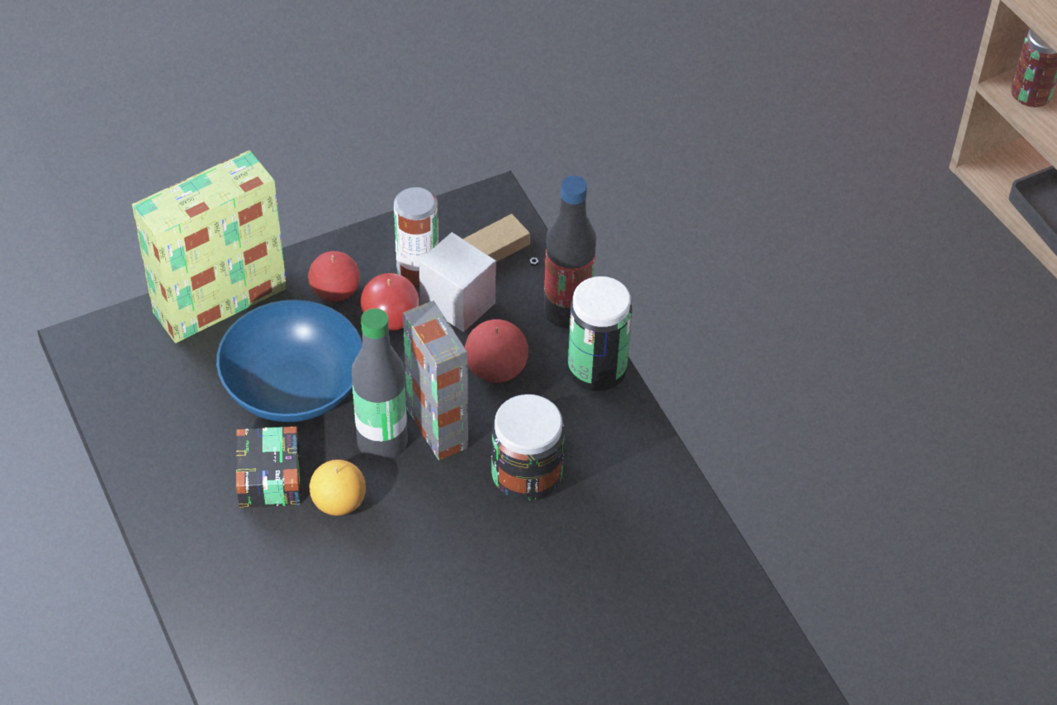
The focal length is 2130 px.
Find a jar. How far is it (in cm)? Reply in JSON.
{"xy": [599, 333], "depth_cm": 248.8}
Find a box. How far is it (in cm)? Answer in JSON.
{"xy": [500, 238], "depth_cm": 270.1}
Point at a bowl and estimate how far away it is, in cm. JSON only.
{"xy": [289, 360], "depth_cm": 259.9}
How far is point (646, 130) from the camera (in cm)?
395.3
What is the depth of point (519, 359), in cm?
254.9
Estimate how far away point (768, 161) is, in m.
3.911
